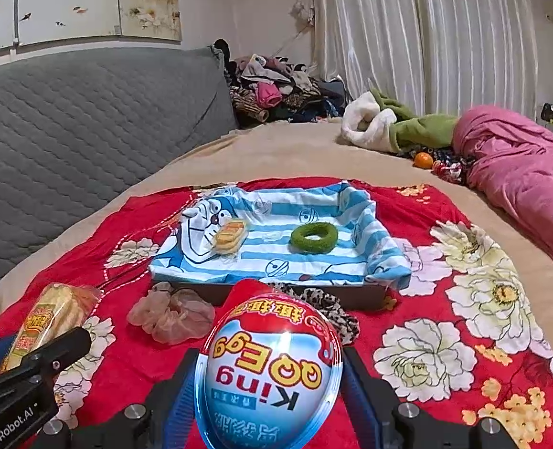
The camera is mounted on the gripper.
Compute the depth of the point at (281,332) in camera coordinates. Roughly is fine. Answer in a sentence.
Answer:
Measured from the camera, the point at (281,332) is 9 cm away.
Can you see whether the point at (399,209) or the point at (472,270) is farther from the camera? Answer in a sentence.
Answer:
Between the point at (399,209) and the point at (472,270), the one lying at greater depth is the point at (399,209).
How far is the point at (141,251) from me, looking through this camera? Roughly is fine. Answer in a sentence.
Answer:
Along the camera's viewing axis, the point at (141,251) is 49 cm out.
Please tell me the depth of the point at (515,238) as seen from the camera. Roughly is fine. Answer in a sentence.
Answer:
Looking through the camera, the point at (515,238) is about 47 cm away.
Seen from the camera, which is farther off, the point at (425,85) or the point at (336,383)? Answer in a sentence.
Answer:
Of the two, the point at (425,85) and the point at (336,383), the farther is the point at (425,85).
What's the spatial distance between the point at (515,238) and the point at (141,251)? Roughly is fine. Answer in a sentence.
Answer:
The direct distance between the point at (515,238) and the point at (141,251) works out to 74 cm.
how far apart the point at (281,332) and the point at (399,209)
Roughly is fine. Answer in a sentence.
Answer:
The actual distance between the point at (281,332) and the point at (399,209) is close to 48 cm.
